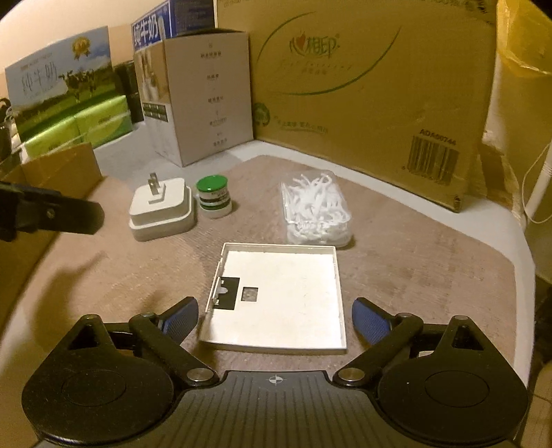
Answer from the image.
Looking at this photo, what's the depth of the spot at (420, 231) in centimetres? Format: JSON -> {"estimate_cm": 21.9}
distance from the spot at (420, 231) to the spot at (287, 91) in centimetres? Format: JSON -> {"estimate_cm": 24.2}
Check whether the distance from the camera to the spot at (251, 127) is below 18 cm. Format: JSON -> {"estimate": false}
From this vantage point, how far off is the spot at (153, 351) in centimetres? Format: JSON -> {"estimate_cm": 6.6}
Depth estimate for the spot at (181, 192), please. In centimetres, please. Format: JSON -> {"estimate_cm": 22.8}
How far does the camera sit from the spot at (393, 166) in centimetres? Format: JSON -> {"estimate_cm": 26.7}
Which object, the spot at (287, 91) or the spot at (97, 120), has more distance to the camera? Format: JSON -> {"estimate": "spot at (97, 120)"}
